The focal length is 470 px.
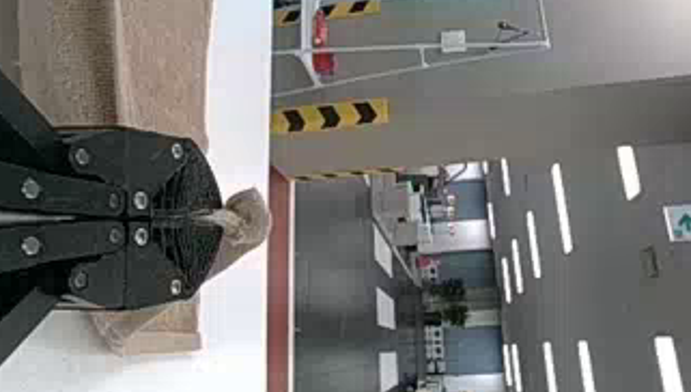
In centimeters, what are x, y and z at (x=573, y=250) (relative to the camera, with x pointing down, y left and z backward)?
(72.3, -300.7, -591.5)

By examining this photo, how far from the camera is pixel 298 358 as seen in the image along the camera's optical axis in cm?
319.4

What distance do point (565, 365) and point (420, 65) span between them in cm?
614.3

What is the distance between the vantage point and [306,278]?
358.9cm

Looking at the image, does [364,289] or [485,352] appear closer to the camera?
[364,289]

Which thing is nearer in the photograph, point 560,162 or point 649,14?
point 649,14

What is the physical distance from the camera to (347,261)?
5.06 metres

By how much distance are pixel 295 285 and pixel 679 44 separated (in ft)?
8.65

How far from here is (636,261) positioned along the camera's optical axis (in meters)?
3.93

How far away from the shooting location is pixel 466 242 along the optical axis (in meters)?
13.96

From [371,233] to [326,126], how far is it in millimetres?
4565

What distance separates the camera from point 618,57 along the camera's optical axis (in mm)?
2169

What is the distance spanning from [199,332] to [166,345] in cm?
5.6

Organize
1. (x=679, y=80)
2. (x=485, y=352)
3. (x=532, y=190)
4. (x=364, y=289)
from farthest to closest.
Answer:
(x=485, y=352) → (x=532, y=190) → (x=364, y=289) → (x=679, y=80)

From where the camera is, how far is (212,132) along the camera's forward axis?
0.52m

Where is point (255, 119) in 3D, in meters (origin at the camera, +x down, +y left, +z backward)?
(-0.103, 0.121, -0.647)

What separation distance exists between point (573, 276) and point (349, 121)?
16.049ft

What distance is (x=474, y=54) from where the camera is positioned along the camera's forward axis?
2.35 meters

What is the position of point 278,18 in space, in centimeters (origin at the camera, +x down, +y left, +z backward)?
(-99.2, 36.8, -268.7)

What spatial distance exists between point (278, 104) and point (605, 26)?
1.69 m

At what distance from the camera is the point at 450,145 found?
8.980 ft

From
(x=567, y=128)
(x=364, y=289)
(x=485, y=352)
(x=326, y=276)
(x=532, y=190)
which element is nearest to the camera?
(x=567, y=128)
